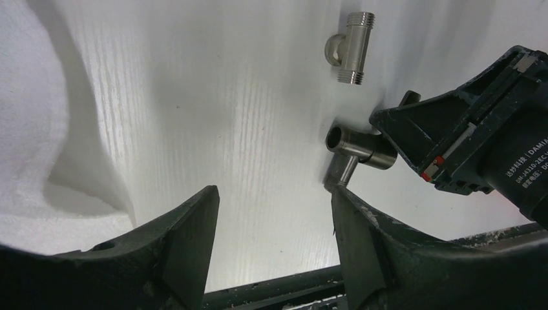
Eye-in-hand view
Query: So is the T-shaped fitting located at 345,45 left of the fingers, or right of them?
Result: Right, as far as I can tell.
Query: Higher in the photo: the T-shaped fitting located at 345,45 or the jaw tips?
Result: The T-shaped fitting located at 345,45 is higher in the photo.
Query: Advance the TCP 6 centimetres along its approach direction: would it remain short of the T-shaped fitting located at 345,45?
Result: Yep.
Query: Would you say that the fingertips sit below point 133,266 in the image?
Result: Nope.
